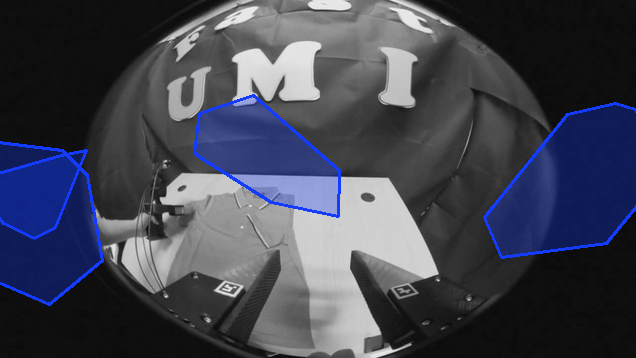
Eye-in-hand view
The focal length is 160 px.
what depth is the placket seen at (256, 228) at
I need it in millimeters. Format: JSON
{"estimate_mm": 423}
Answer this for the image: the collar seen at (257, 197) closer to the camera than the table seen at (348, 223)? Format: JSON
{"estimate": false}
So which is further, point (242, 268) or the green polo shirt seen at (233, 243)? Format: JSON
{"estimate": "green polo shirt seen at (233, 243)"}
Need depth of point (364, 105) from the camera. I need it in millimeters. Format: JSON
{"estimate_mm": 497}
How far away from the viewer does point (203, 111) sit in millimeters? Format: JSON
{"estimate_mm": 502}
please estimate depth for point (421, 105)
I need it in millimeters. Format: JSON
{"estimate_mm": 462}
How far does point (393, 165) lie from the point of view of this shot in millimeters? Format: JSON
{"estimate_mm": 645}
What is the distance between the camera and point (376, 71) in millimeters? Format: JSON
{"estimate_mm": 411}
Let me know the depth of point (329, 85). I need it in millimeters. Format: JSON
{"estimate_mm": 465}
